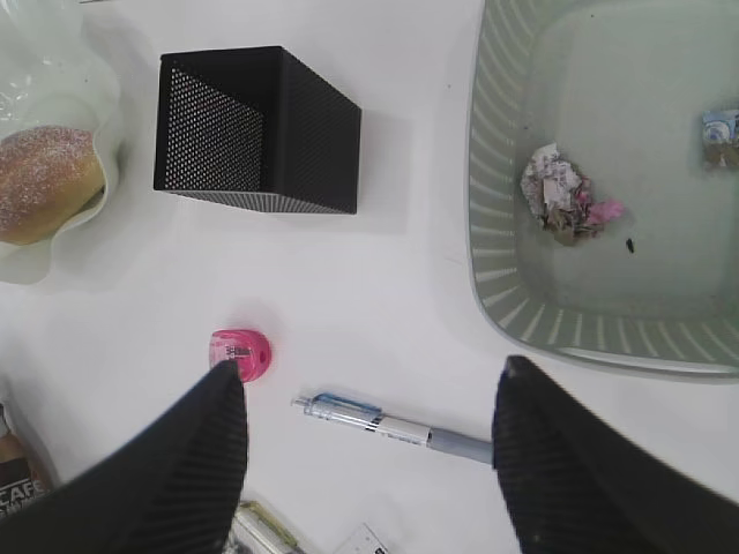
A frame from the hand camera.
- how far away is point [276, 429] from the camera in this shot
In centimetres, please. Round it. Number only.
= 39
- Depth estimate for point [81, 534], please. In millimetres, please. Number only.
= 62
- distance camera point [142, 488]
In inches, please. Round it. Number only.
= 3
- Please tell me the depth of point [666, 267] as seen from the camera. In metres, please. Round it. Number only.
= 0.31
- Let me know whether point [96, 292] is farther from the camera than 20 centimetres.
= yep
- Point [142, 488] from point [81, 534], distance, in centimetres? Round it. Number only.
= 1
